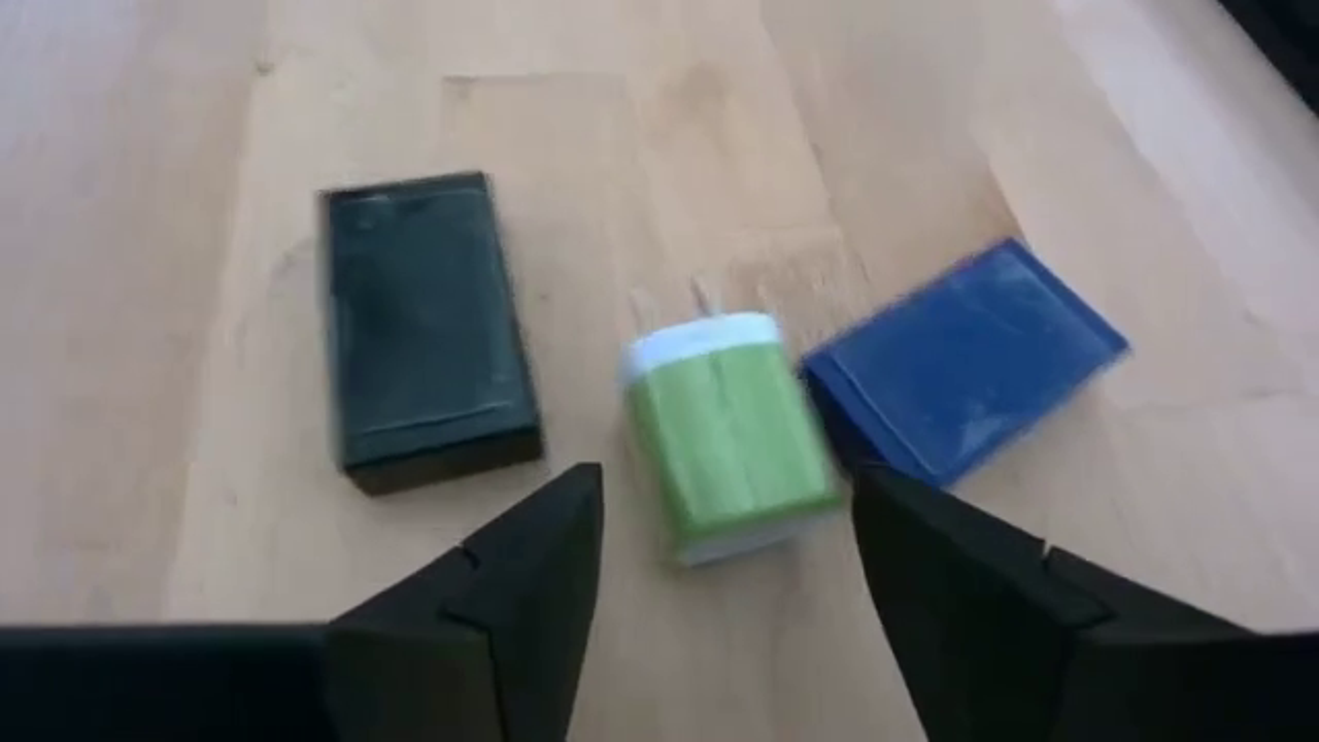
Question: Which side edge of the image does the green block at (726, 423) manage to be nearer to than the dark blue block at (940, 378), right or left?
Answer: Left

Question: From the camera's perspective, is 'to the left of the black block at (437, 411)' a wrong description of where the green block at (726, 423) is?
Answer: Yes

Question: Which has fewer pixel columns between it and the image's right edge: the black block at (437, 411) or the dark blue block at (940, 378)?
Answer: The dark blue block

